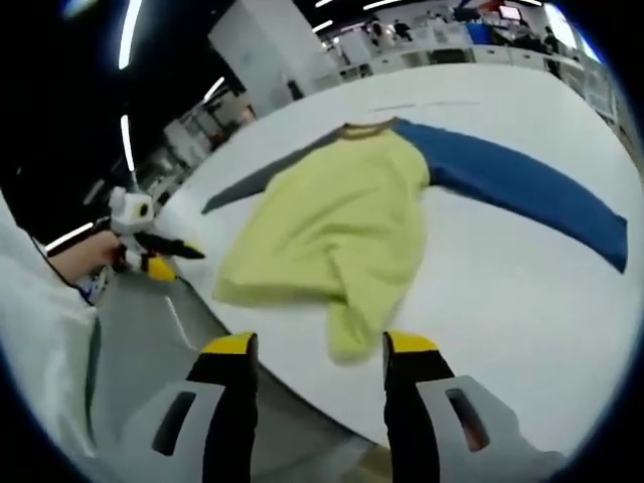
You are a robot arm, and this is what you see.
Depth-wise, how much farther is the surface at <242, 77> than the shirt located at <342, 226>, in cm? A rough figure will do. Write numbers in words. Two hundred twenty-four centimetres
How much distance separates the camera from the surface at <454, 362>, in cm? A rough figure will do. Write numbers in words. Eleven centimetres
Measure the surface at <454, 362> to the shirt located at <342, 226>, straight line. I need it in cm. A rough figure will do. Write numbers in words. Eighteen centimetres
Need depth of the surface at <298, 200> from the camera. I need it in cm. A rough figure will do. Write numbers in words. Thirty-three centimetres
